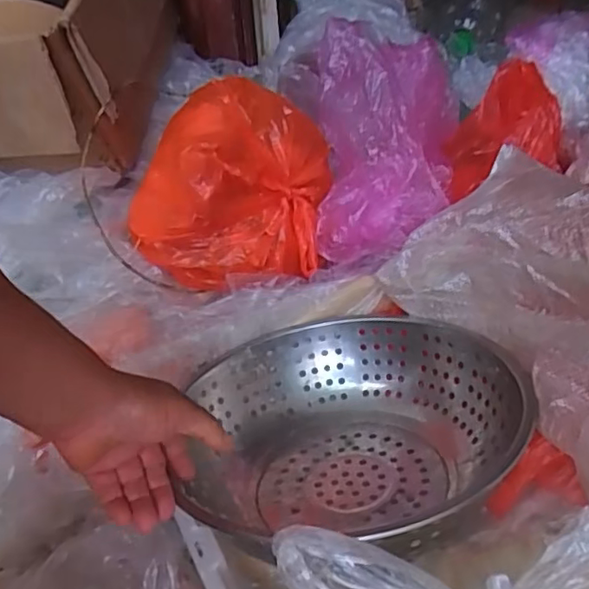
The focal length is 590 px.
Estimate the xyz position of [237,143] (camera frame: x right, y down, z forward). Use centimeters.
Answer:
(-6.7, -17.8, 69.8)

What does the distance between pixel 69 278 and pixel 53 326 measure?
0.364m

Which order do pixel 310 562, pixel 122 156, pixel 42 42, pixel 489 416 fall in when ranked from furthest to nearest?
1. pixel 122 156
2. pixel 42 42
3. pixel 489 416
4. pixel 310 562

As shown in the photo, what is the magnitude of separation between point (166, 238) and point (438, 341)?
33.6 cm

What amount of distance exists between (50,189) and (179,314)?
0.811ft

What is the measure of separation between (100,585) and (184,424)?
0.242 metres

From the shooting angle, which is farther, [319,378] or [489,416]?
[319,378]

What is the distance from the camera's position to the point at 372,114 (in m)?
0.719

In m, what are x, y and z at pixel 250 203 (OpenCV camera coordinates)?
(-0.051, -0.106, 0.695)

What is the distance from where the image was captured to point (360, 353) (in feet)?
2.261

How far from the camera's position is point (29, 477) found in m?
0.623

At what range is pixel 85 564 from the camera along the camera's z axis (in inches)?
21.82

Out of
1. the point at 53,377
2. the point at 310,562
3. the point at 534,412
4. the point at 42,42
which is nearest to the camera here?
the point at 310,562

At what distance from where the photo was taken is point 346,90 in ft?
2.504

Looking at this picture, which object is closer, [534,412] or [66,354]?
[66,354]

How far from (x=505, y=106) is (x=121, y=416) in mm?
715

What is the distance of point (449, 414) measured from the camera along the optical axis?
2.016 ft

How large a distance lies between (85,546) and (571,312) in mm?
502

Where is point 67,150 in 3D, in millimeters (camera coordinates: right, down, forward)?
(-277, -176, 724)

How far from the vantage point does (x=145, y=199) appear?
28.57 inches

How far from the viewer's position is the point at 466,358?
2.009 ft

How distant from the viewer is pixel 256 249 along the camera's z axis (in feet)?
2.293

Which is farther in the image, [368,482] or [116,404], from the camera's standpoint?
[368,482]
